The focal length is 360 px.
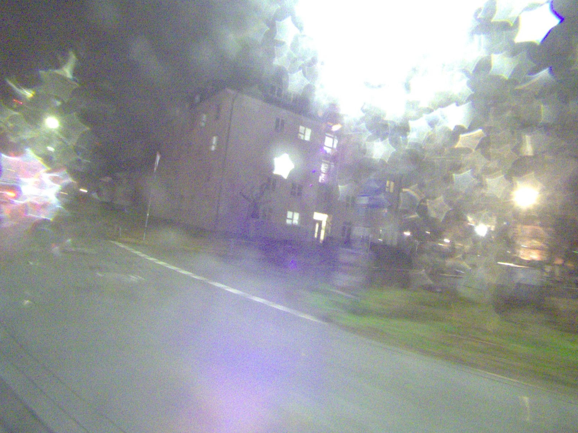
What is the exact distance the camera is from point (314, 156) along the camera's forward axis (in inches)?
1402

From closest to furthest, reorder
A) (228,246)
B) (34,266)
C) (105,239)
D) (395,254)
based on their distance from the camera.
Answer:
1. (34,266)
2. (105,239)
3. (228,246)
4. (395,254)

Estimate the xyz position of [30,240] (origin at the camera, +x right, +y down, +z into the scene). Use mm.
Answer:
(-7736, 707, 10789)

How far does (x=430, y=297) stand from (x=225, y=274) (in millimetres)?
6280

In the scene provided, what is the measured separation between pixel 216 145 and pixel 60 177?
592 inches

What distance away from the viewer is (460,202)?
2685 inches

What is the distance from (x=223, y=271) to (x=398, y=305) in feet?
15.8

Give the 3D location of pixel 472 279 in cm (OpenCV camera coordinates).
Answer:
(574, 188, 1097)

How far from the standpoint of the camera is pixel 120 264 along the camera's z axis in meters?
8.87

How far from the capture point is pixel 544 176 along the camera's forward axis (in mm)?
7951

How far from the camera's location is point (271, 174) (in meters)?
33.1

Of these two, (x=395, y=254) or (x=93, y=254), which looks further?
(x=395, y=254)

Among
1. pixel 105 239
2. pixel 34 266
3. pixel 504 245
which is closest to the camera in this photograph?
pixel 34 266

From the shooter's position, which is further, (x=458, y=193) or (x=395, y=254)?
(x=458, y=193)

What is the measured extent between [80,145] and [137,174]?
95.9 feet

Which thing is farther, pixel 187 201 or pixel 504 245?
pixel 187 201

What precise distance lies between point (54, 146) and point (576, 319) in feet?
127

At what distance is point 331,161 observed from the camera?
37.7m

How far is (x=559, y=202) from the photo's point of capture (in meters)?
57.6

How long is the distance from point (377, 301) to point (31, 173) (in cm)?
3519

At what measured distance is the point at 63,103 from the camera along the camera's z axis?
35.3 metres

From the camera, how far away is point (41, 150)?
108 feet

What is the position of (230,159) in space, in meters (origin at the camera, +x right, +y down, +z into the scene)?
(-5.03, -4.70, 30.92)
